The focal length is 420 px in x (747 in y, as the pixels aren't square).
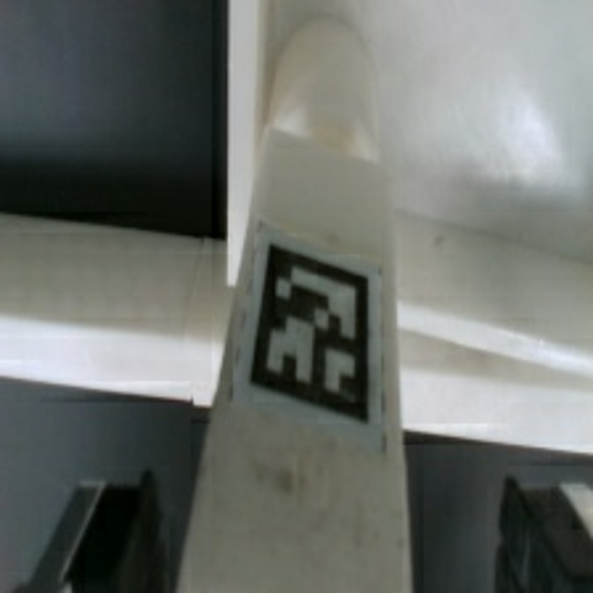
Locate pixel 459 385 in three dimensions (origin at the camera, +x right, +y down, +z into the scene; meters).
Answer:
(0.058, 0.019, 0.152)

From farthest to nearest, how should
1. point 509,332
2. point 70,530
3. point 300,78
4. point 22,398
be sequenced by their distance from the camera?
point 22,398 > point 509,332 > point 300,78 > point 70,530

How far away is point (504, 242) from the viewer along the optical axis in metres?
0.16

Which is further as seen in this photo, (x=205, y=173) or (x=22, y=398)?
(x=22, y=398)

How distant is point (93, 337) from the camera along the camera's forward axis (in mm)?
151

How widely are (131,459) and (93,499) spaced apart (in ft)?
0.59

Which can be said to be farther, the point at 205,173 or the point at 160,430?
the point at 160,430

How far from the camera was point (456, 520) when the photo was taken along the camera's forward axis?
25.0 cm

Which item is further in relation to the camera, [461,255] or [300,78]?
[461,255]

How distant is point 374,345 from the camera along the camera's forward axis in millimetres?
82

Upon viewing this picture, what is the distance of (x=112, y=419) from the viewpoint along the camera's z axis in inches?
9.02

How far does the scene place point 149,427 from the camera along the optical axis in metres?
0.23

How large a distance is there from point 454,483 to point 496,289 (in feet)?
0.34

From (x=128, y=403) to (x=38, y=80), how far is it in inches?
4.20

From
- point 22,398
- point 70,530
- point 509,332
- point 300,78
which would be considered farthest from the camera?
point 22,398

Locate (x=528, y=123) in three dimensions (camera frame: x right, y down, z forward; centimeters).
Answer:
(7.5, -3.1, 13.9)

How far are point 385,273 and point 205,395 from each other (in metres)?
0.09

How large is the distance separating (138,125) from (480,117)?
0.12 metres

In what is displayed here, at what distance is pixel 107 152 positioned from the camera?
156mm

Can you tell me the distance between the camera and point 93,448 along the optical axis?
242 mm

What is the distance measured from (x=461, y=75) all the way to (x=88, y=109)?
0.418ft

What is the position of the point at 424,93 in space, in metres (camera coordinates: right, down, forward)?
(0.040, -0.036, 0.137)

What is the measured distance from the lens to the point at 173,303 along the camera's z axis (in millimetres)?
156
